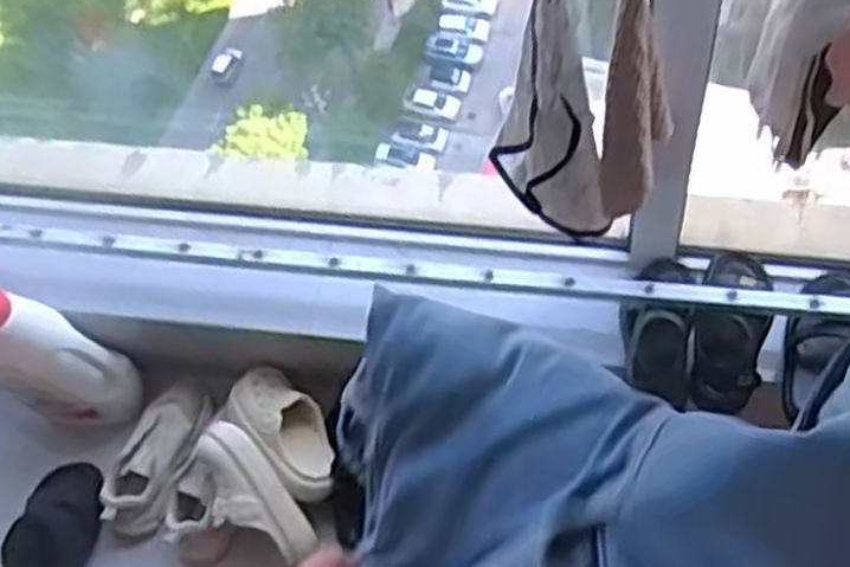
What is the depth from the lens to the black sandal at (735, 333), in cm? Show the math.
Opposite edges: (746, 254), (714, 412)
Actual span across the line of sight: about 24.8 cm
Span in pixels = sqrt((746 - 714)^2 + (412 - 254)^2) = 161 px
Focal length: about 940 px
Depth = focal length * actual span / span in pixels = 940 * 24.8 / 161 = 144.8 cm
